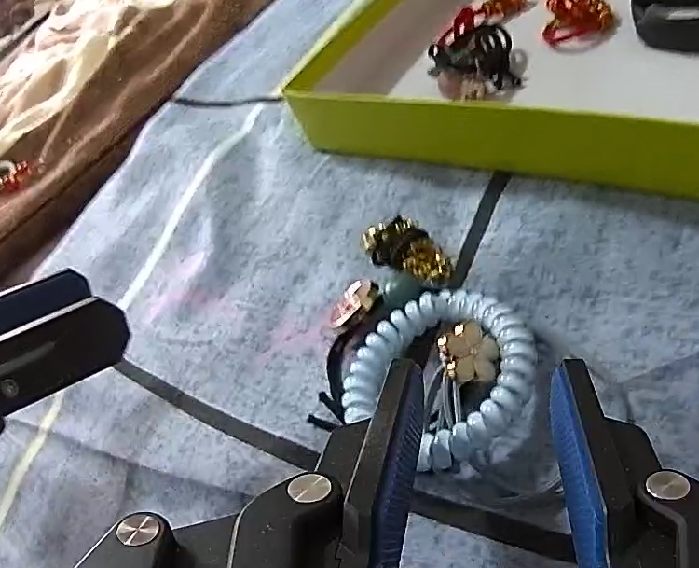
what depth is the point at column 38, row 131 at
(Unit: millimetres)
664 mm
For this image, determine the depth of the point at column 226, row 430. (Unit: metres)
0.18 m
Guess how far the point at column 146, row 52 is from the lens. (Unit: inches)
27 in
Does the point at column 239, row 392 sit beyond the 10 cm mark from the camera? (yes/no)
Yes
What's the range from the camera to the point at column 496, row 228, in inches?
7 in
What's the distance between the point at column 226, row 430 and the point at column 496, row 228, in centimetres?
11 cm
